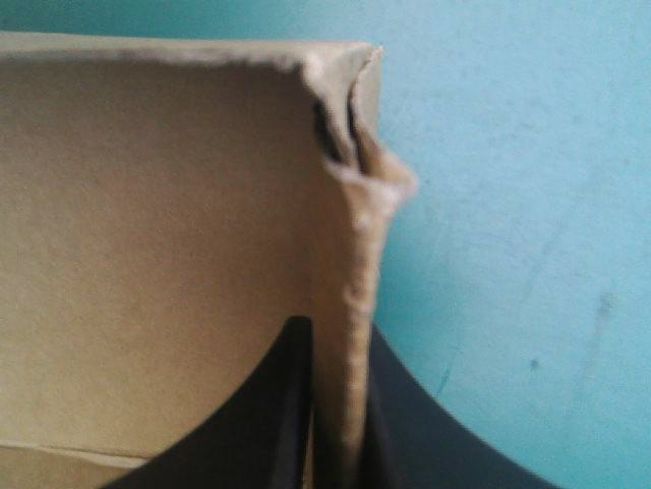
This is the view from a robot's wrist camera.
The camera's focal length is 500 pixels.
The actual distance between the spot at pixel <344, 468> and the spot at pixel <483, 22> is close to 7.4 in.
A string stretched from the spot at pixel <405, 223> to the spot at pixel <249, 380> would measure 5.5 in.
The Euclidean distance from the spot at pixel <426, 458> to the spot at pixel <518, 29> measures 7.8 in.
Of the spot at pixel <344, 468> and the spot at pixel <405, 223>, the camera is farther from the spot at pixel <405, 223>.
From the viewpoint of this photo, the spot at pixel <426, 458> is 2.6 in away.
